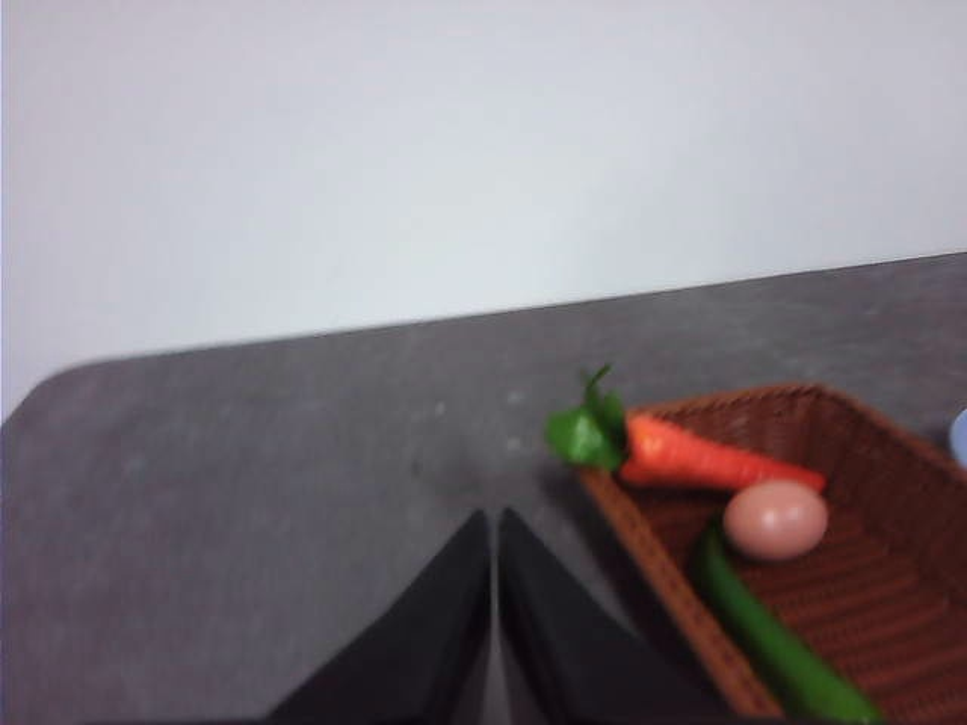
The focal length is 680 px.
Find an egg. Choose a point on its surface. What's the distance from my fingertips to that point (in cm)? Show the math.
Where the fingertips would meet: at (500, 528), depth ~ 12.3 cm
Egg: at (774, 520), depth ~ 37.5 cm
Ahead = object depth - fingertip depth = 37.5 - 12.3 = 25.2 cm
Right of the fingertips ~ 15.1 cm
Down from the fingertips ~ 5.6 cm
Total distance = sqrt(ahead**2 + right**2 + down**2) = sqrt(25.2**2 + 15.1**2 + 5.6**2) = 29.9 cm
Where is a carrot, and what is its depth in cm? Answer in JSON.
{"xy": [667, 452], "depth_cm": 41.0}
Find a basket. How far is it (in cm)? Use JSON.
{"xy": [874, 597], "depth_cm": 36.9}
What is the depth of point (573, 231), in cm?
76.3
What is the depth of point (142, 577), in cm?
43.0
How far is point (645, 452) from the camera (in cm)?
40.8
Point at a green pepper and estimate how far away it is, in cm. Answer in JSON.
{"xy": [804, 683], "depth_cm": 28.0}
